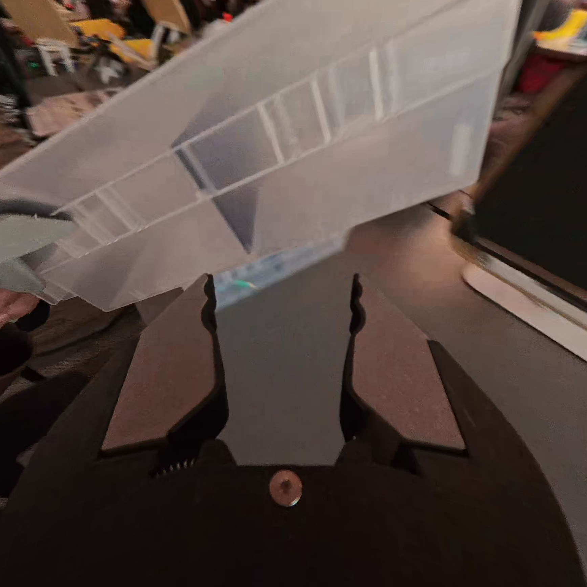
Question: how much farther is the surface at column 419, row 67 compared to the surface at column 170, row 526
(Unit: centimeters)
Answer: ~6.8 centimetres

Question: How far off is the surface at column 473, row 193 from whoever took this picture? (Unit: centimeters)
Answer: ~37.4 centimetres

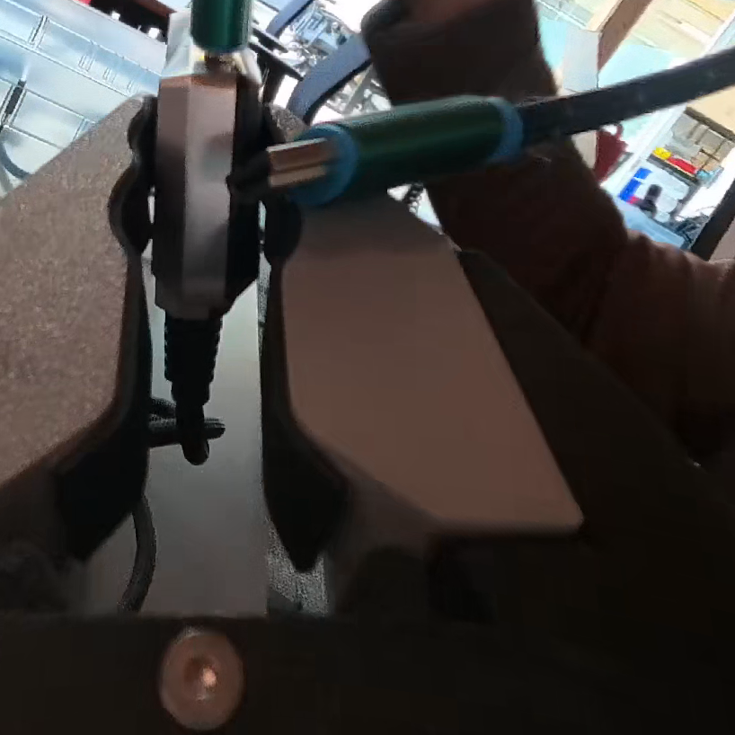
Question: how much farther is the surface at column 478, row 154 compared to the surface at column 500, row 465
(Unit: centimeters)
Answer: ~2.2 centimetres

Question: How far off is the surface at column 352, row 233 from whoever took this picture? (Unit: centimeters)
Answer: ~9.7 centimetres

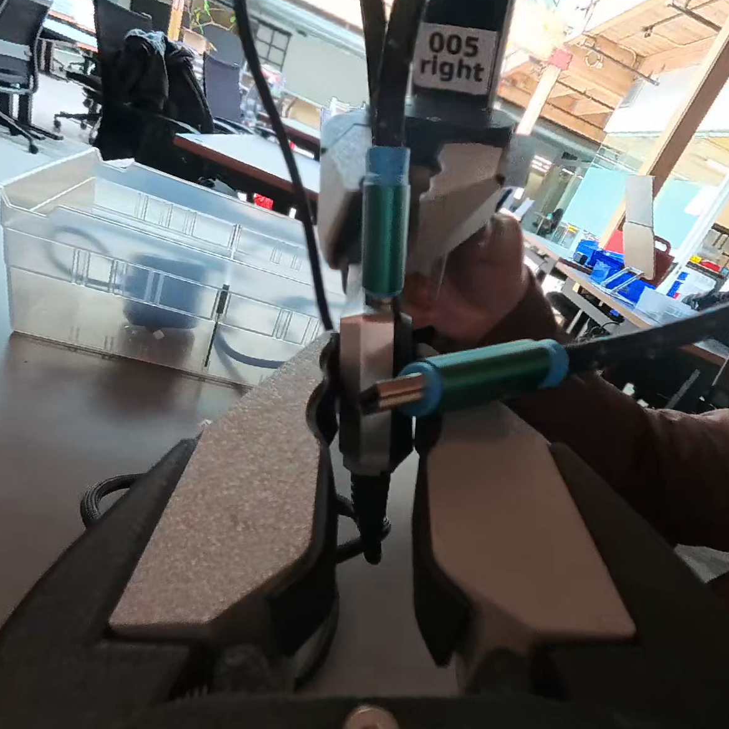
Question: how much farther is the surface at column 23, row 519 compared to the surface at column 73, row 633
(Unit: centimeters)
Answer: ~17.4 centimetres

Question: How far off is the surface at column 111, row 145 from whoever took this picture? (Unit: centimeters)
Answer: ~205.3 centimetres

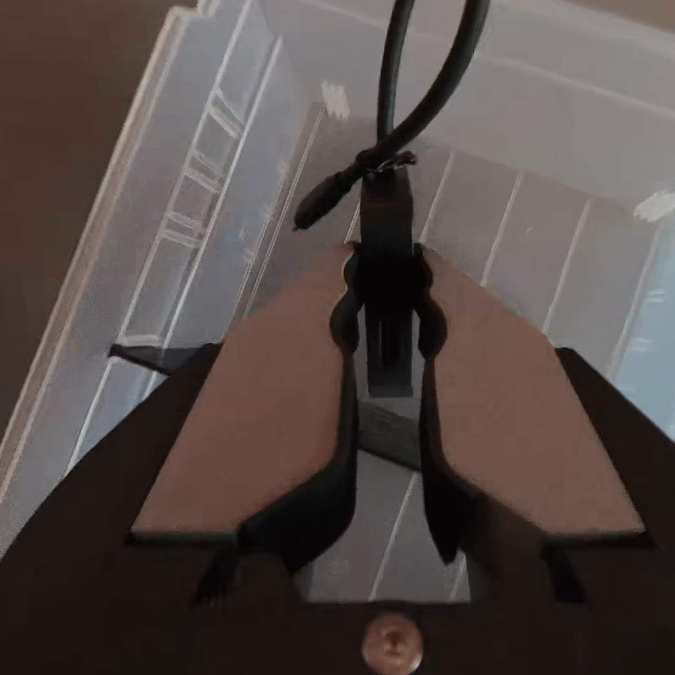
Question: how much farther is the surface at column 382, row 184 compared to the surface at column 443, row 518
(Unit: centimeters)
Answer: ~5.4 centimetres

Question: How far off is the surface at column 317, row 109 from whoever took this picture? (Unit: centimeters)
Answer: ~24.7 centimetres

